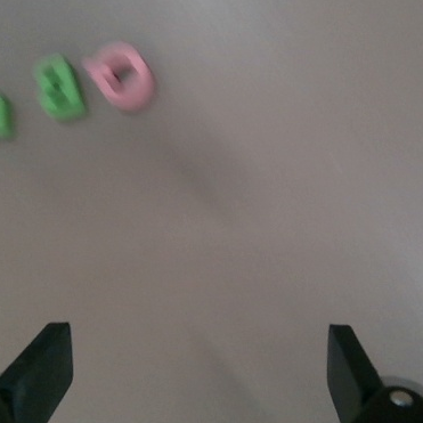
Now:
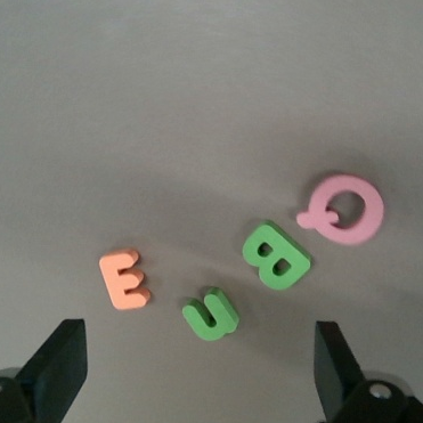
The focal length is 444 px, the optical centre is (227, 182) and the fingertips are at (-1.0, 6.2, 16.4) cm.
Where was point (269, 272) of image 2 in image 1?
[48, 97]
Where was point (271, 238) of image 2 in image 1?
[61, 69]
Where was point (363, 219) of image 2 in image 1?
[132, 90]
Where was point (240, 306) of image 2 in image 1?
[16, 117]
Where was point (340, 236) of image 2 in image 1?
[112, 96]
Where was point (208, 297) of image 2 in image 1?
out of view
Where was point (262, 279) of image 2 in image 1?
[41, 102]
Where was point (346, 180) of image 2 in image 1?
[126, 47]
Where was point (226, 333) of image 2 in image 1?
out of view
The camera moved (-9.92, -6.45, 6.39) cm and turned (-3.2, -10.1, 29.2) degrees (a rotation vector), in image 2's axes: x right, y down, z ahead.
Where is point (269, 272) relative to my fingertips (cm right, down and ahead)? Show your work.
Match in image 1: (48, 97)
Lens distortion: small
Corrected for the turn = (48, 97) rotated by (3.2, 10.1, -29.2) degrees = (107, 152)
Parallax in x = 107 - 269 = -162 px
Pixels from centre = 107 - 227 = -120 px
Depth = (focal length * move right - pixels from centre * move ahead) / parallax = (444 * (-9.92) - (-120) * 6.39) / (-162) = (-4404.48 - (-766.8)) / (-162) = -3637.68 / (-162) = 22.5 cm
Right of the camera = (x - centre x) * depth / focal length = (269 - 227) * 22.5 / 444 = 2.1 cm
Down from the camera = (y - centre y) * depth / focal length = (272 - 182) * 22.5 / 444 = 4.6 cm
From the fingertips = (right, down, depth) - fingertips = (2.1, 4.6, 22.5) - (-1.0, 6.2, 16.4) = (3.1, -1.6, 6.1) cm
Would closing now pinch that exact spot? no
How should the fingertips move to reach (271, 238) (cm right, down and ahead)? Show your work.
Match in image 1: (61, 69)
Lens distortion: small
Corrected for the turn = (61, 69) rotated by (3.2, 10.1, -29.2) degrees = (104, 123)
Parallax in x = 104 - 271 = -167 px
Pixels from centre = 104 - 227 = -123 px
Depth = (focal length * move right - pixels from centre * move ahead) / parallax = (444 * (-9.92) - (-123) * 6.39) / (-167) = (-4404.48 - (-785.97)) / (-167) = -3618.51 / (-167) = 21.7 cm
Right of the camera = (x - centre x) * depth / focal length = (271 - 227) * 21.7 / 444 = 2.2 cm
Down from the camera = (y - centre y) * depth / focal length = (238 - 182) * 21.7 / 444 = 2.7 cm
From the fingertips = (right, down, depth) - fingertips = (2.2, 2.7, 21.7) - (-1.0, 6.2, 16.4) = (3.2, -3.5, 5.3) cm
Would closing now pinch that exact spot? no
